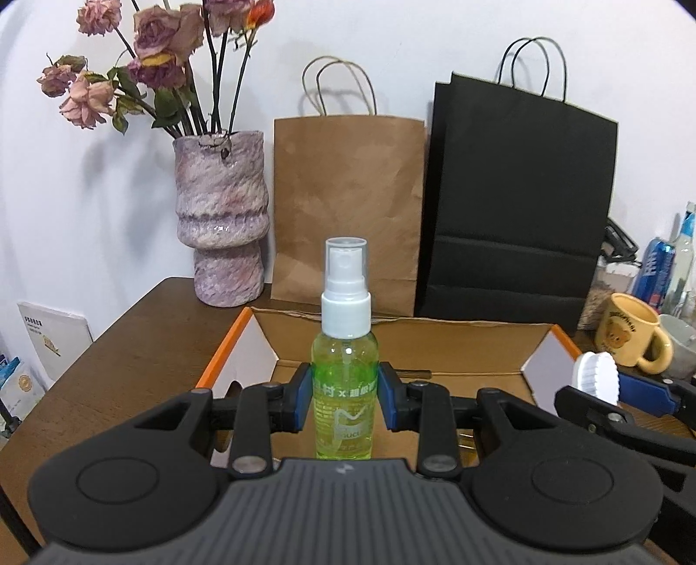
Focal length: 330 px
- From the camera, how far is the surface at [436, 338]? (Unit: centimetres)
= 32.1
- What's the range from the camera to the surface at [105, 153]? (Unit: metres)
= 0.463
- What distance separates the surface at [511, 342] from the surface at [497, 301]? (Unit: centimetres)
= 9.7
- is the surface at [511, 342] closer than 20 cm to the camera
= nope
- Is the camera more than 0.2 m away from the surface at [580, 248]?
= yep
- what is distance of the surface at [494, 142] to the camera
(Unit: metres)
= 0.326
